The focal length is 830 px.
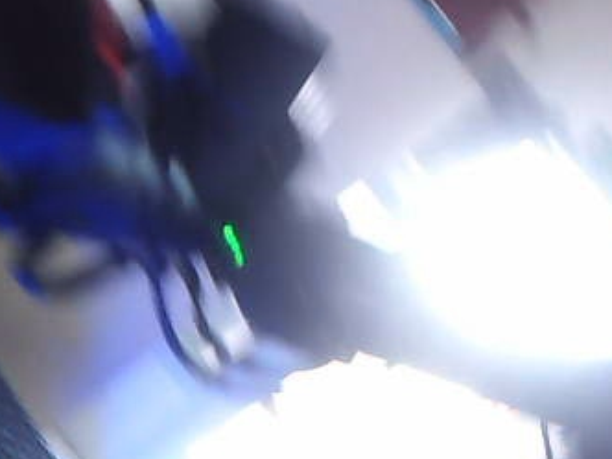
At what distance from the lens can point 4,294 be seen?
0.670m

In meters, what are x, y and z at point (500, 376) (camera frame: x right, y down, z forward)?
(0.085, 0.065, 0.376)

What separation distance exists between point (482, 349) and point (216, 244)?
12.6 cm

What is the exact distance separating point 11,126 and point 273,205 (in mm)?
123

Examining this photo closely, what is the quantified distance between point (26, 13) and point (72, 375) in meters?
0.517

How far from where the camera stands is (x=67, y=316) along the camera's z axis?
69.1 cm

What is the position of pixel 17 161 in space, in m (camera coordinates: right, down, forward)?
(-0.090, -0.022, 0.256)

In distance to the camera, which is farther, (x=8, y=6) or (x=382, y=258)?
(x=382, y=258)

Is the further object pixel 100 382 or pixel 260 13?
pixel 100 382

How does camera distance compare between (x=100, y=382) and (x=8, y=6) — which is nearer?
(x=8, y=6)

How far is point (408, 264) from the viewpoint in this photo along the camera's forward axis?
361mm

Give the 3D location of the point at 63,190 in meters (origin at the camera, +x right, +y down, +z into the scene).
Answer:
(-0.080, -0.013, 0.273)

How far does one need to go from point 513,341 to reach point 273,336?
10.9cm

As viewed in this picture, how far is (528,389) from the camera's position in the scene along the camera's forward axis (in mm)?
380

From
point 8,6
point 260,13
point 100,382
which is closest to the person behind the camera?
point 8,6

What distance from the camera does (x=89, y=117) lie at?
25.4cm

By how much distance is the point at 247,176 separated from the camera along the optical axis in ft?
1.074

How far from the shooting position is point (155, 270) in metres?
0.333

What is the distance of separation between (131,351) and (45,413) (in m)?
0.093

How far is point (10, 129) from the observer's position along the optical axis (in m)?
0.243

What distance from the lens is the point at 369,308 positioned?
352mm

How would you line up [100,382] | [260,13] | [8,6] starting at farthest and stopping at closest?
[100,382] > [260,13] > [8,6]

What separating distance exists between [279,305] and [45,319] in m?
0.401
